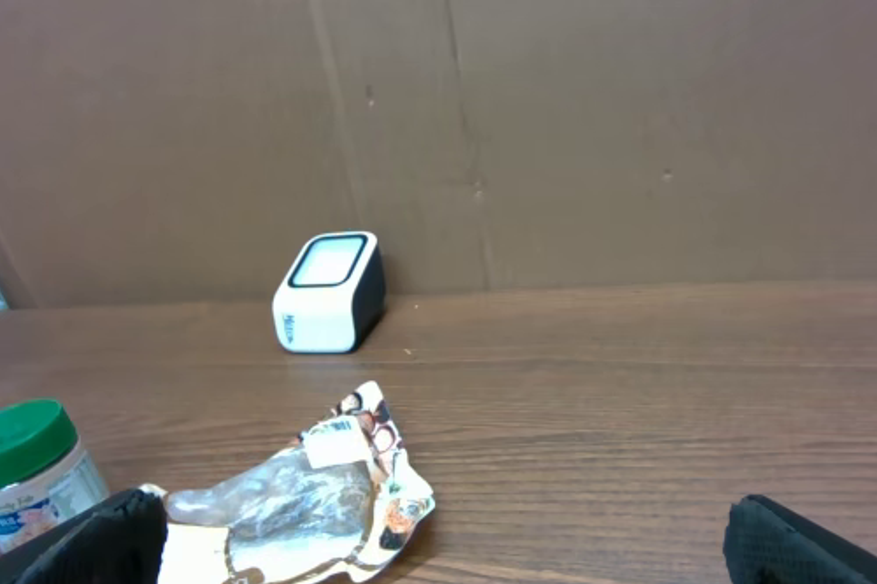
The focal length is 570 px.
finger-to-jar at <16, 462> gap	0.37 m.
